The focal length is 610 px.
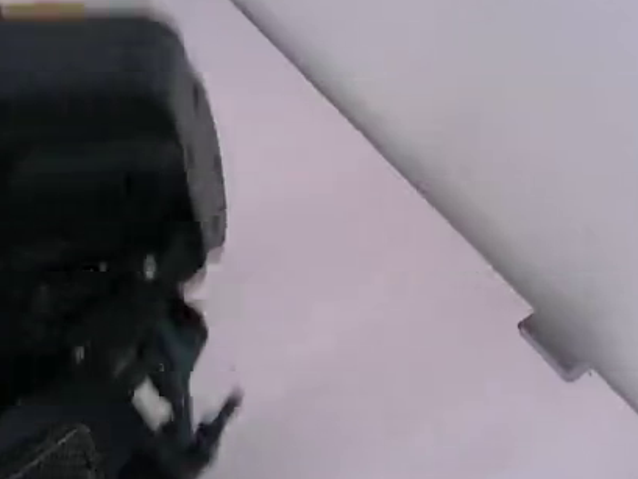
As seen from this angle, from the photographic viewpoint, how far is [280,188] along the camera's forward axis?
1.912 feet

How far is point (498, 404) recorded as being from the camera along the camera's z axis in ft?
1.50

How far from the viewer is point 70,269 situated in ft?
0.54

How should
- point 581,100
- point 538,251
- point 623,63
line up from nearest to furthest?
point 623,63 < point 581,100 < point 538,251

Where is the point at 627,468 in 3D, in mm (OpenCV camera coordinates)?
(230, 172, 435)

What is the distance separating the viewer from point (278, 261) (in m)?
0.52

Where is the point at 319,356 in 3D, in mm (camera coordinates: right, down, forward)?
(1, 88, 467)

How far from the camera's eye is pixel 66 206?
0.15 meters

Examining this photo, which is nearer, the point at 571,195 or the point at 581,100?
the point at 581,100

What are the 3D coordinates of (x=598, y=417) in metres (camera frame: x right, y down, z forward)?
(0.220, 0.140, 0.462)

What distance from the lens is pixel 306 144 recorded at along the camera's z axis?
24.84 inches

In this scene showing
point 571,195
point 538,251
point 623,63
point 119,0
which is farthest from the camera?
point 119,0

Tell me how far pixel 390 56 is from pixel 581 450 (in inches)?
15.91

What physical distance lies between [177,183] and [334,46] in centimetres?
57.5

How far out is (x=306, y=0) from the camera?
703mm

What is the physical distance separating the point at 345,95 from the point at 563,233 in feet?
1.02

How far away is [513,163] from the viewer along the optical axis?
1.718ft

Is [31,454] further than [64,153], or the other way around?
[64,153]

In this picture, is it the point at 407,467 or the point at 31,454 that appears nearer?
the point at 31,454

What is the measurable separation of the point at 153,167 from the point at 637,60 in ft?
1.24

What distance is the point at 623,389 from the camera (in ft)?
1.62

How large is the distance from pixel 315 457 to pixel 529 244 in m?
0.27

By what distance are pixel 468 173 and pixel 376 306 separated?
166mm
